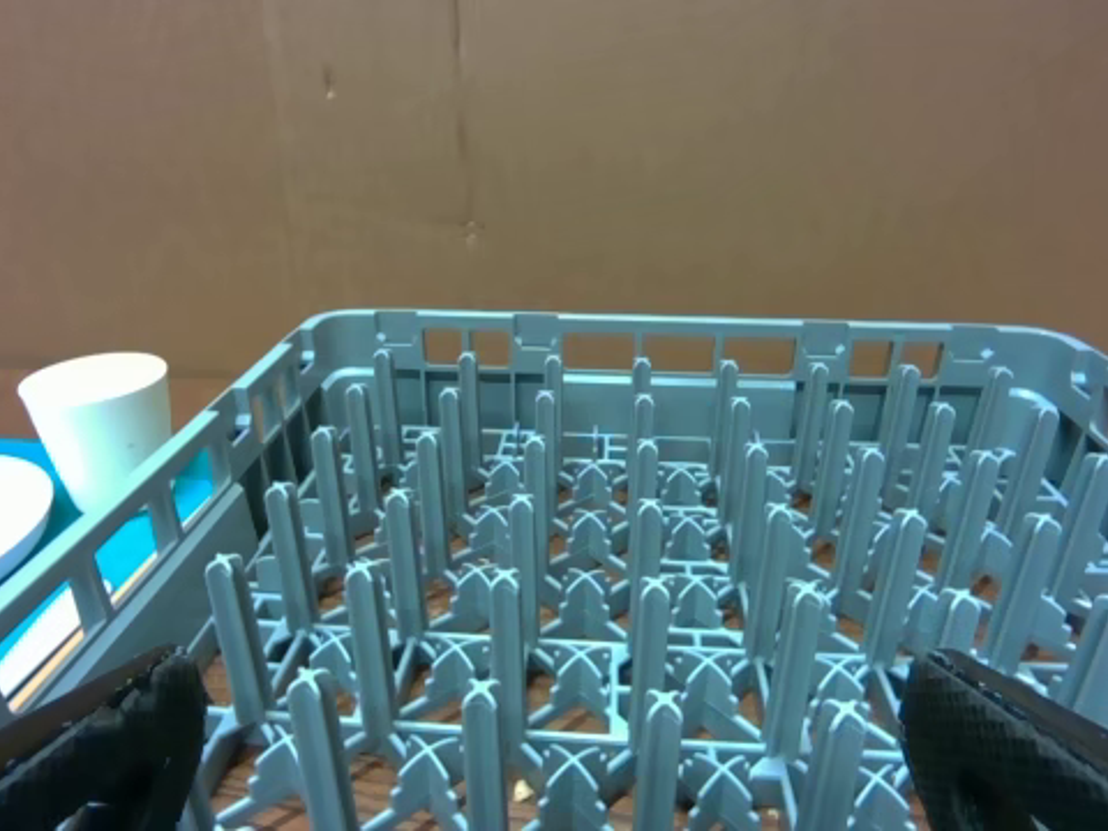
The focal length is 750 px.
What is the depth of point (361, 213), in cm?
59.3
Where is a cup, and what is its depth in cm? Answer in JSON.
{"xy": [93, 400], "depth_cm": 41.2}
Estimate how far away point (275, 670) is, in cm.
33.8
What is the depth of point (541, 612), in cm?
38.0
